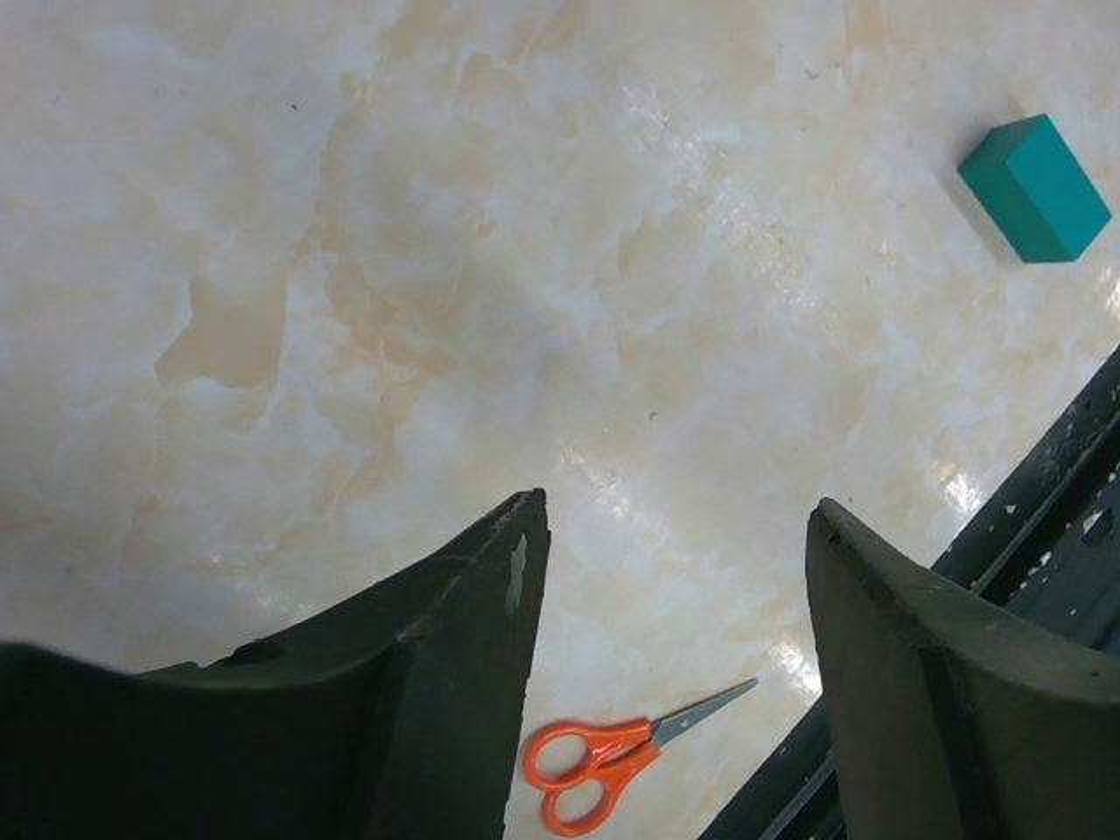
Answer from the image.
- How long is the teal block seen at [1021, 170] from one end to the other?
[A] 29 mm
[B] 56 mm
- B
- Please tell me the depth of the teal block seen at [1021, 170] as seen from the camera.
[A] 650 mm
[B] 1018 mm
[C] 416 mm
[D] 266 mm
- D
